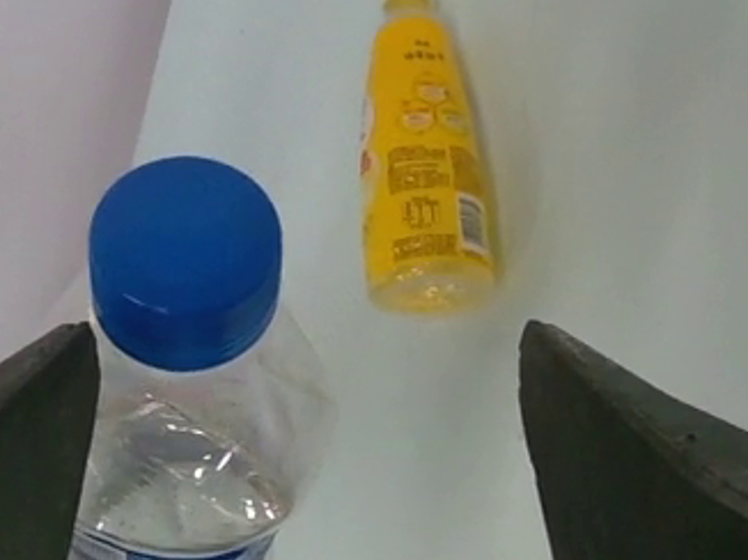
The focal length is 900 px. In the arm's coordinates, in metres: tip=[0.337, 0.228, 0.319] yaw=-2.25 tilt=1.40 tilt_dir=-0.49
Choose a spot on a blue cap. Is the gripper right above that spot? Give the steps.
Blue cap: at (184, 260)
Going straight down, the gripper lands at: (306, 345)
Error right in the image ≈ 0.010 m (as if seen from straight overhead; perspective puts the point's pixel left of the landing spot)
Error up in the image ≈ 0.004 m
Image right, in the arm's axes = (cos(yaw), sin(yaw)) = (cos(-2.25), sin(-2.25)) = (-0.628, -0.778)
Image up, in the arm's axes = (-sin(yaw), cos(yaw)) = (0.778, -0.628)
Move = error right × image right + error up × image up = 0.010 × (-0.628, -0.778) + 0.004 × (0.778, -0.628) = (-0.003, -0.010) m
Target = tip + move = (0.337, 0.228) + (-0.003, -0.010) = (0.334, 0.218) m
Length of the move = √((-0.003)² + (-0.010)²) = 0.010 m
Lined up (within 0.02 m)? 0.010 < 0.02, so yes
